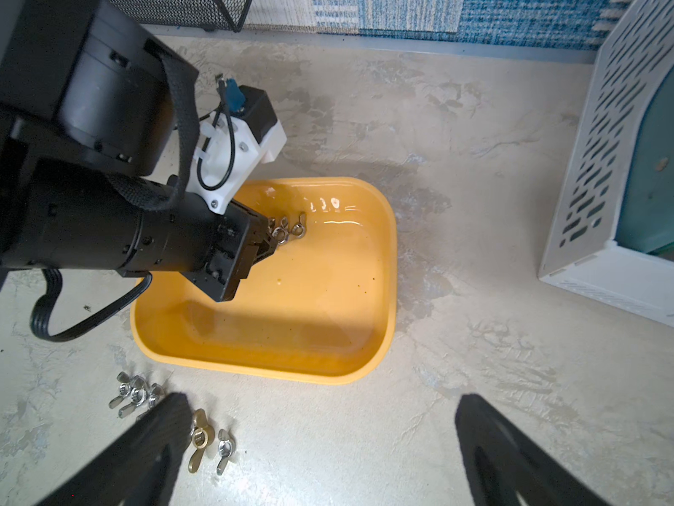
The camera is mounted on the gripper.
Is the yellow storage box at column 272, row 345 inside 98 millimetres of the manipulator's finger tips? No
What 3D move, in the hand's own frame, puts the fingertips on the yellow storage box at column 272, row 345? 54 millimetres left, 130 millimetres down, 163 millimetres forward
